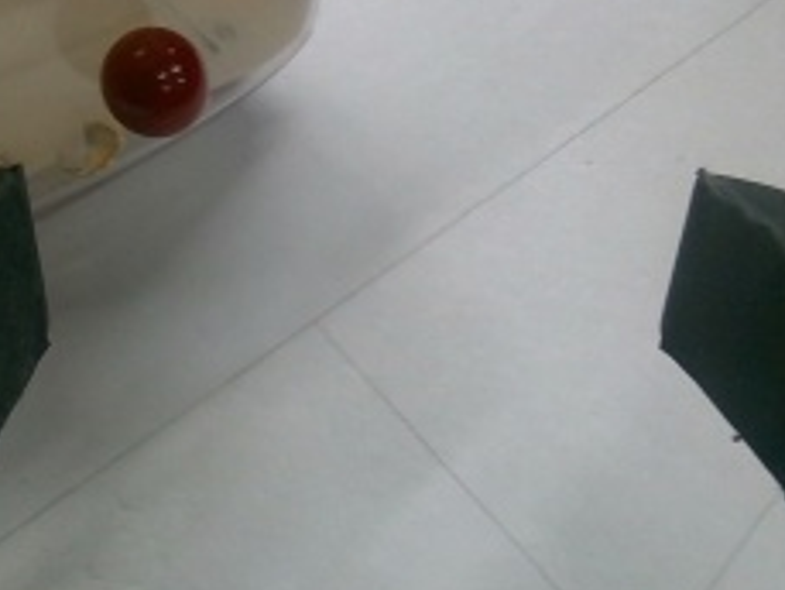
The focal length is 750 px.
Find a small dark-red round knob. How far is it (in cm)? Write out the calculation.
Pixel: (155, 80)
Endpoints: (154, 29), (154, 135)
Apparent size = 135 - 29 = 106 px
True size ≈ 1.7 cm
Depth = focal length · true size / apparent size = 750 · 1.7 / 106 = 12.0 cm
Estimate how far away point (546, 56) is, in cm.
22.6
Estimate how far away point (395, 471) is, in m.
0.15
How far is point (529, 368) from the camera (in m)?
0.17
